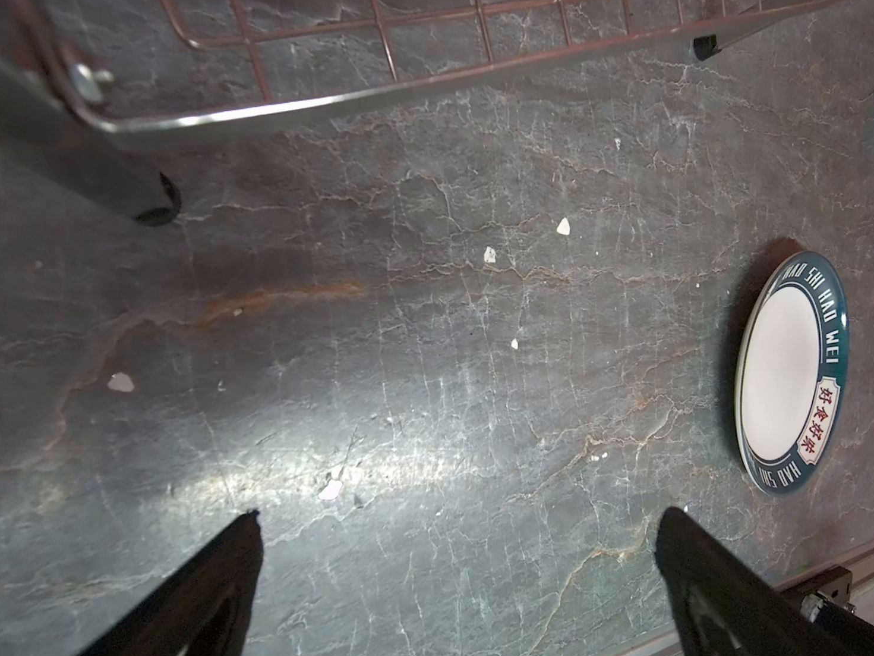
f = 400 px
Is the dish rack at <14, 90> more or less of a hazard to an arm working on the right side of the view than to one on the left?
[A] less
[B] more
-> [A]
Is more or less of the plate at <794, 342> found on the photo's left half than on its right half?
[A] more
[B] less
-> [B]
